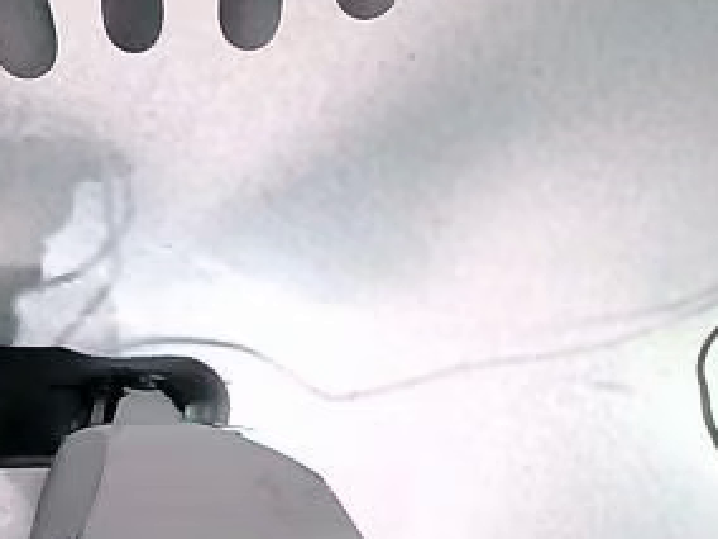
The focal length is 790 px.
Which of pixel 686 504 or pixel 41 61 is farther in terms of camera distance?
pixel 686 504

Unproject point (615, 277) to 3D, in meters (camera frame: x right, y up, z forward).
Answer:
(0.173, -0.003, 0.617)

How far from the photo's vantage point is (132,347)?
1.680 ft

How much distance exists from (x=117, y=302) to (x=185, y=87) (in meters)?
0.153

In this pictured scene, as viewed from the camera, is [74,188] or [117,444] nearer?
[117,444]

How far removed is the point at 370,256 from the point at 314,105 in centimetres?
11.1

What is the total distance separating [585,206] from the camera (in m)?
0.611

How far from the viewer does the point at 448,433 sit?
1.894ft

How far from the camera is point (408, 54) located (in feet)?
1.887

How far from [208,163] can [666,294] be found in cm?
33.6

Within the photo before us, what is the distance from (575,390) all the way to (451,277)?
11.7 centimetres

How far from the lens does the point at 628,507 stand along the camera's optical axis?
2.032 ft

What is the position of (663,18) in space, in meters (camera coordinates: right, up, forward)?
(0.215, 0.184, 0.638)

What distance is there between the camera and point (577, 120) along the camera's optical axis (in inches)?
24.12

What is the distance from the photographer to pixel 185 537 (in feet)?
0.714

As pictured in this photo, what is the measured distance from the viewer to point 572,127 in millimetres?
611

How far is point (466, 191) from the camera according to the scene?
585 millimetres

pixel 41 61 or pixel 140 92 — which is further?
pixel 140 92

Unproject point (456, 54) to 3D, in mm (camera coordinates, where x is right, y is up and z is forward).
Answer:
(67, 153, 586)

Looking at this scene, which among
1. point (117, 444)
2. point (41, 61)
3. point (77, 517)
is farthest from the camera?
point (117, 444)

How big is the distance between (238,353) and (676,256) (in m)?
0.320

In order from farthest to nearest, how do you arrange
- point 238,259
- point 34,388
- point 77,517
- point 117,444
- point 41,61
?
point 238,259 > point 34,388 > point 117,444 > point 77,517 > point 41,61

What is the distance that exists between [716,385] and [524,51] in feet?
0.887
